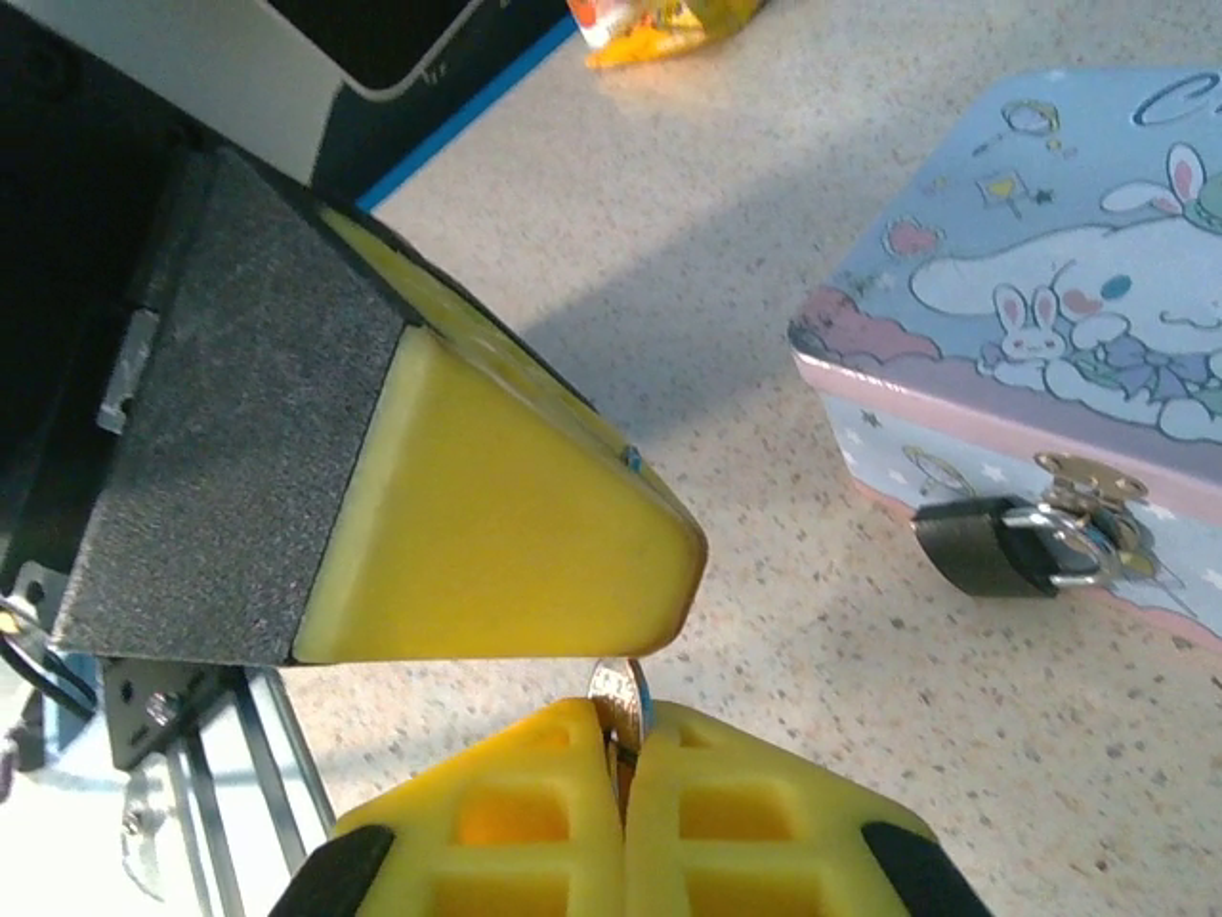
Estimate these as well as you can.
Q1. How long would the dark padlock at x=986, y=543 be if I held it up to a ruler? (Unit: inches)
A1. 2 inches

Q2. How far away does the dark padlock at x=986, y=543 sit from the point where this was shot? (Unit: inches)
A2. 8 inches

